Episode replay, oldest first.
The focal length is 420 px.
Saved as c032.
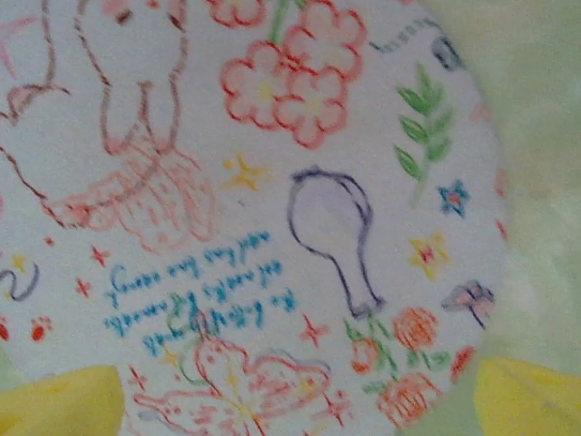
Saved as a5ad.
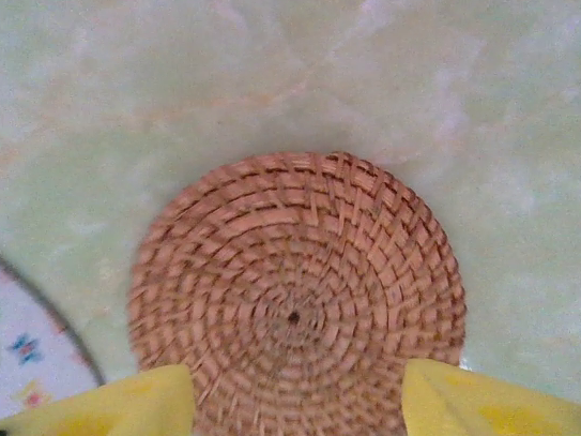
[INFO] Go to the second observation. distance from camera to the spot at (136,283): 13 cm
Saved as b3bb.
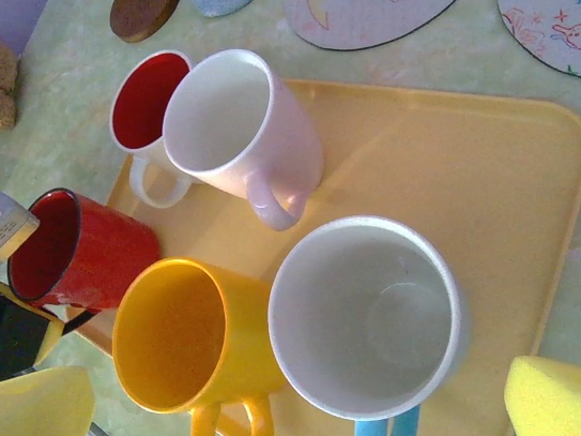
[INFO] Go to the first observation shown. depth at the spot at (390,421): 15 cm
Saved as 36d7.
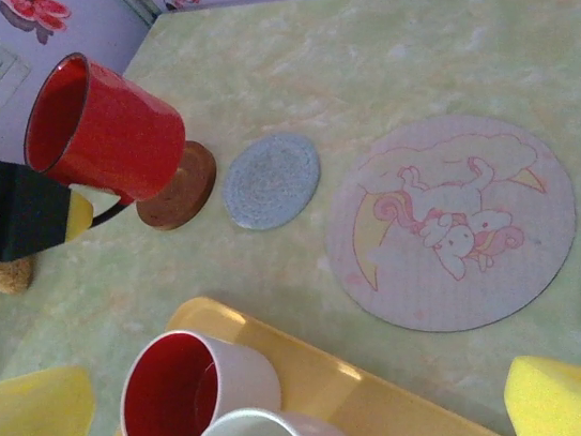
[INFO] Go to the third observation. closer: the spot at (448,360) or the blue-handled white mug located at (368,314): The spot at (448,360)
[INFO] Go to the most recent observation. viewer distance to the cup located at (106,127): 27 cm
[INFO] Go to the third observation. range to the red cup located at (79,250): 29 cm
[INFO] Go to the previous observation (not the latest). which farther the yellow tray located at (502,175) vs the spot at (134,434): The spot at (134,434)
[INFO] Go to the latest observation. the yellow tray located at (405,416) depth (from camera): 27 cm
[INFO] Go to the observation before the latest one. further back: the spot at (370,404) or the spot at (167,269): The spot at (167,269)
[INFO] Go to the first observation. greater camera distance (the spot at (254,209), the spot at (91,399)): The spot at (254,209)
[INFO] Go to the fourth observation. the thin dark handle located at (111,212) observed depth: 32 cm
